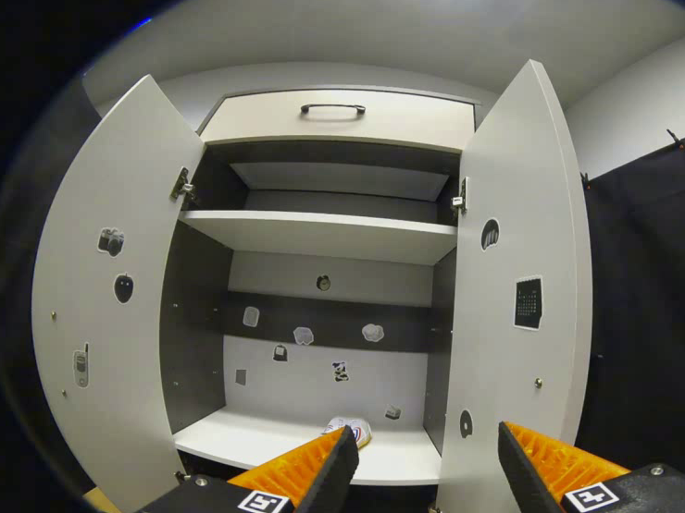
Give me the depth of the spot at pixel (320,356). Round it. roughly 69cm
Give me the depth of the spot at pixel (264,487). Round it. roughly 8cm
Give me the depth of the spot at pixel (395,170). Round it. roughly 55cm
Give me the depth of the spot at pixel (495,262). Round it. roughly 25cm
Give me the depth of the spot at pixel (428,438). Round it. roughly 53cm
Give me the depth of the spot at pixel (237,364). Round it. roughly 69cm
